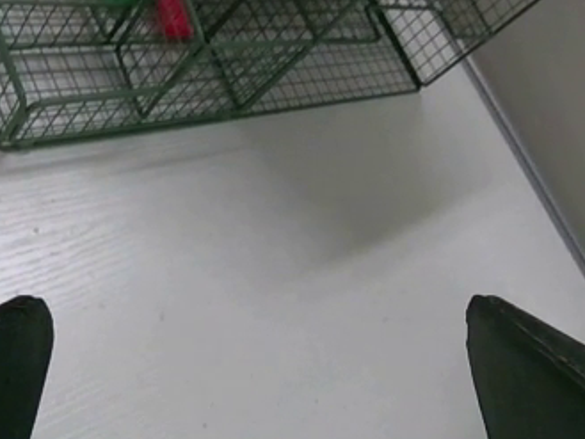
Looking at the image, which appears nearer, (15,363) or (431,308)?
(15,363)

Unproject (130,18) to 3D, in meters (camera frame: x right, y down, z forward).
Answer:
(-0.110, -0.137, 0.474)

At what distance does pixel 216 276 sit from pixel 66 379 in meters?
0.113

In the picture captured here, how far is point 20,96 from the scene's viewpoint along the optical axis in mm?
349

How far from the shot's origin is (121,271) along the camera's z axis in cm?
38.7

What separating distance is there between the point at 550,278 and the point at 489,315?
548mm

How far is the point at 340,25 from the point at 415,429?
34.6cm

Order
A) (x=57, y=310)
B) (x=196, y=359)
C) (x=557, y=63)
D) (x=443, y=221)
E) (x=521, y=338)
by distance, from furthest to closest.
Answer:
(x=557, y=63), (x=443, y=221), (x=196, y=359), (x=57, y=310), (x=521, y=338)

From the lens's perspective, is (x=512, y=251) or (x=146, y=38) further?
(x=512, y=251)

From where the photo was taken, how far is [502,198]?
0.653 meters

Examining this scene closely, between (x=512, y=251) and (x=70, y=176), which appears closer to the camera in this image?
(x=70, y=176)

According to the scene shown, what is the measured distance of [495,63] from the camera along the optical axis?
76.3 cm

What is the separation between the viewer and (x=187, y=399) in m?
0.377

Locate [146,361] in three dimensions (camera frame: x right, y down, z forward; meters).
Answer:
(-0.079, 0.077, 0.372)

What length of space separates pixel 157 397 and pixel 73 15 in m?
0.247

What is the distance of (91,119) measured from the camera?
1.369 feet

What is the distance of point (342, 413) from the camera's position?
1.428 feet

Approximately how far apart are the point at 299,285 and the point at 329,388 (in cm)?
6.9

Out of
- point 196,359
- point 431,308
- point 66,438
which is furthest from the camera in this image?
point 431,308

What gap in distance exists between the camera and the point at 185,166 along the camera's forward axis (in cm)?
44.6

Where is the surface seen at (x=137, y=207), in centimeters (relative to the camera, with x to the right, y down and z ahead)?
(-9.2, -0.7, 41.1)

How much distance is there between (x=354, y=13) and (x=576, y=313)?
13.55 inches

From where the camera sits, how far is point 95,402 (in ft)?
1.135
